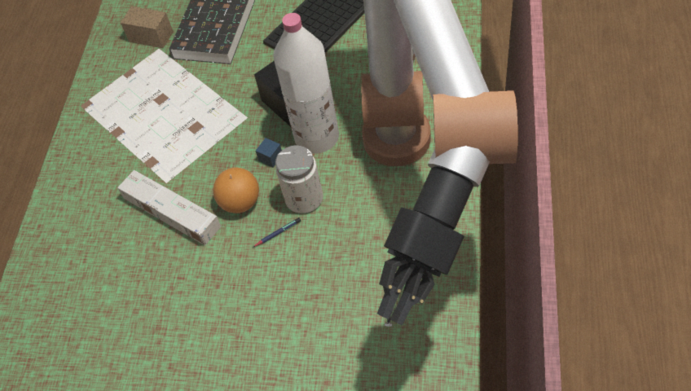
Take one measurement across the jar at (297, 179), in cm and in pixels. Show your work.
Real span ≈ 6.8 cm
Endpoints: (280, 184), (318, 174)
Span in pixels = √((318 - 280)² + (184 - 174)²) = 39 px
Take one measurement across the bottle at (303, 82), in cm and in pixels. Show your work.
Real span ≈ 8.4 cm
Endpoints: (281, 87), (328, 78)
Span in pixels = √((328 - 281)² + (87 - 78)²) = 48 px
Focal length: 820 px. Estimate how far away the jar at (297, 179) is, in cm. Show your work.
Distance = focal length × real span / span in pixels = 820 × 6.8 / 39 = 143.0 cm
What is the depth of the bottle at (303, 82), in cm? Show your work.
Distance = focal length × real span / span in pixels = 820 × 8.4 / 48 = 143.5 cm
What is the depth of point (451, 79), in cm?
109.8
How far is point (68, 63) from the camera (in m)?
2.653
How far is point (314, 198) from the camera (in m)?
1.473
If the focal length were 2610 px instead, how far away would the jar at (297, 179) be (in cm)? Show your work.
Distance = focal length × real span / span in pixels = 2610 × 6.8 / 39 = 455.1 cm
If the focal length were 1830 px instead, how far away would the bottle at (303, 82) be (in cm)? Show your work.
Distance = focal length × real span / span in pixels = 1830 × 8.4 / 48 = 320.2 cm
